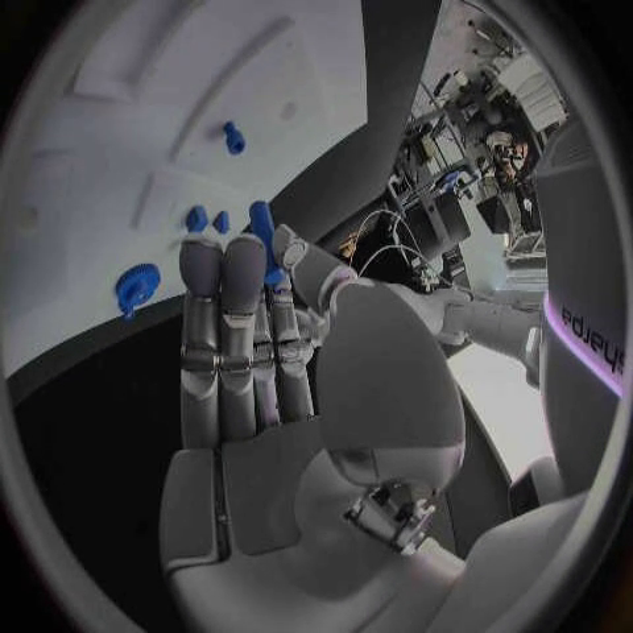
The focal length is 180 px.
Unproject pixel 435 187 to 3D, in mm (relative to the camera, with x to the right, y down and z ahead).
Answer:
(890, -736, 962)

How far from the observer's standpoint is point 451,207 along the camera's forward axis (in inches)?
35.85

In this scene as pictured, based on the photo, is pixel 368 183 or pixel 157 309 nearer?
pixel 157 309

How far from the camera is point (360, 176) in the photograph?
32.6 centimetres

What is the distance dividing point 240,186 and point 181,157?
8.2 cm

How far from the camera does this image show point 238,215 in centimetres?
21.5

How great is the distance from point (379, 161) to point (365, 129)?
0.442 ft

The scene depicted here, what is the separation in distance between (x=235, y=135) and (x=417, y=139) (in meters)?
1.386

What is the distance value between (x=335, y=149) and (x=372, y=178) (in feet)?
0.724

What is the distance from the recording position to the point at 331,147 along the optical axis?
19.3 cm

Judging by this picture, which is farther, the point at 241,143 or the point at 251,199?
the point at 251,199

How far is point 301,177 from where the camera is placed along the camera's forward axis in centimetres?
22.9

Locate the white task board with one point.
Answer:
(147,107)

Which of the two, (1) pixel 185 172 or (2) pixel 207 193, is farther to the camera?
(2) pixel 207 193

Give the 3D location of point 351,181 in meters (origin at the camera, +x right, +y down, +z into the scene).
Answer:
(0.084, -0.229, 0.330)

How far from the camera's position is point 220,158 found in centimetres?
11.8

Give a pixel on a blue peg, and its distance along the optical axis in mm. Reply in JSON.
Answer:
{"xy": [232, 136], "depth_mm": 91}

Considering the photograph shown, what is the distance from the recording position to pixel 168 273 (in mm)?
205

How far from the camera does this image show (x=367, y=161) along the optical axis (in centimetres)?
27.8
